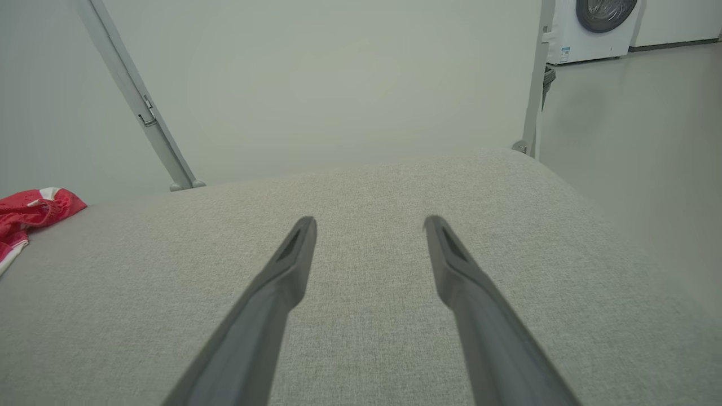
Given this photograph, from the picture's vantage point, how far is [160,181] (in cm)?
80.2

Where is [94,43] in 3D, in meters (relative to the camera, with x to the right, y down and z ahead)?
(-0.604, -0.358, 0.603)

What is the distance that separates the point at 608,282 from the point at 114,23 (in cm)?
93.9

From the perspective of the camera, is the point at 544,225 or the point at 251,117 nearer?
the point at 544,225

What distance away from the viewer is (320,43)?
596 millimetres

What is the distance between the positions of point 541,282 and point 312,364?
180mm

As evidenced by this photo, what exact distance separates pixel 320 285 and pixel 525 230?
0.196 metres

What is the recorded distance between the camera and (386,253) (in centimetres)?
26.2

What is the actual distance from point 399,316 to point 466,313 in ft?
0.482

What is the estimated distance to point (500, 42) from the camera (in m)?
0.575

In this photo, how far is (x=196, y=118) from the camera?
70.4 centimetres

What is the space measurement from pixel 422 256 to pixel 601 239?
156mm

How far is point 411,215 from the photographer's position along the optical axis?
304 mm

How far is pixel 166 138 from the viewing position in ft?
2.420

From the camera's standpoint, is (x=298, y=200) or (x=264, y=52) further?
(x=264, y=52)

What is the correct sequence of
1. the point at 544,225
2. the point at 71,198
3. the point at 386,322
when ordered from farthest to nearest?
the point at 71,198 > the point at 544,225 > the point at 386,322

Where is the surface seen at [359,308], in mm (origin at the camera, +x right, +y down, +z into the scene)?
(-2, 84, 219)

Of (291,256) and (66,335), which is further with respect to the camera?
(66,335)

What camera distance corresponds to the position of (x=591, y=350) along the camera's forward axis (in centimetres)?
16.9

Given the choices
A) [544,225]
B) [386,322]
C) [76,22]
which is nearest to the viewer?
[386,322]

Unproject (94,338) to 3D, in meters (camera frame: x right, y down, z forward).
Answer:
(-0.231, 0.119, 0.232)

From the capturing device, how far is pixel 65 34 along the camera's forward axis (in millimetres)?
591

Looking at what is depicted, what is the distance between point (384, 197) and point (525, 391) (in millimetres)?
294
